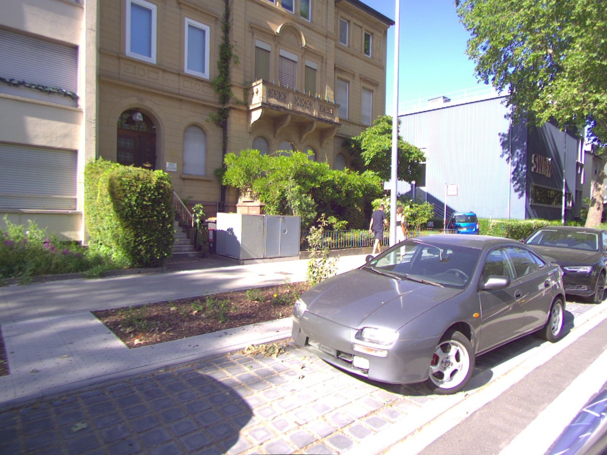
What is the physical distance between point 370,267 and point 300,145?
12.6 meters

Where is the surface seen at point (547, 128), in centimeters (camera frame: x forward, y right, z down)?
(3564, 2268, -887)

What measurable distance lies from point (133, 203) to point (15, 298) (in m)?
2.79

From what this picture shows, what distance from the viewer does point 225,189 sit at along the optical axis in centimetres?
1451

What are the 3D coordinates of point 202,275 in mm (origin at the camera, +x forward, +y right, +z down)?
(7997, -2160, 981)

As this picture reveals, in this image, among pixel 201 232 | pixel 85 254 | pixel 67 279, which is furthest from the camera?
pixel 201 232

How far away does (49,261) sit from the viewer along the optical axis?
7.25m

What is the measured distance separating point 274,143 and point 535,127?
28457 mm

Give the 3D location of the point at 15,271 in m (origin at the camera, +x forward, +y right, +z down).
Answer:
(6.84, -5.33, 0.79)

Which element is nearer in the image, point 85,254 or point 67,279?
point 67,279

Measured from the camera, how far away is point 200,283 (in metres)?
7.25

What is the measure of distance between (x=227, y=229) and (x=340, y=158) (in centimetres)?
1033

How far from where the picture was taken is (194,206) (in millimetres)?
12963

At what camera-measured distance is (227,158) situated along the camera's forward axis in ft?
43.8

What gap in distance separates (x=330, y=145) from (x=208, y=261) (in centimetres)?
973

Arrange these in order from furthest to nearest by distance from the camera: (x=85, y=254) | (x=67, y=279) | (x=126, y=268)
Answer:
(x=85, y=254)
(x=126, y=268)
(x=67, y=279)

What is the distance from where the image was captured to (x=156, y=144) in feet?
43.6

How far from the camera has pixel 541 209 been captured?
35159 mm

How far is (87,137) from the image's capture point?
1045cm

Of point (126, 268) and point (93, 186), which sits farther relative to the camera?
point (93, 186)

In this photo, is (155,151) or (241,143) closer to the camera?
(155,151)

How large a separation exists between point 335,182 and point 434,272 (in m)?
9.53

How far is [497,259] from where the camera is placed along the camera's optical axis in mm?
5488
